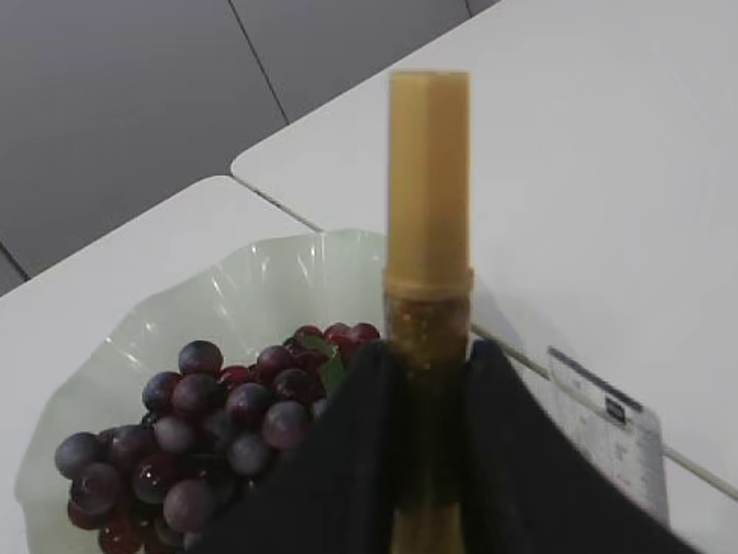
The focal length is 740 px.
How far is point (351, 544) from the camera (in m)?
0.068
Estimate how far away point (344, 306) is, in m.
0.424
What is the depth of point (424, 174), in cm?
10.1
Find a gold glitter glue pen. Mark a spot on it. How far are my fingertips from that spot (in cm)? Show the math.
Where the fingertips would meet: at (425, 363), depth ≈ 12.1 cm
Gold glitter glue pen: at (427, 280), depth ≈ 10.3 cm
Ahead = object depth − fingertip depth = 10.3 − 12.1 = -1.8 cm
Right of the fingertips ≈ 0.0 cm
Down from the fingertips ≈ -1.5 cm
Total distance = √(ahead² + right² + down²) = √((-1.8)² + 0.0² + (-1.5)²) = 2.3 cm
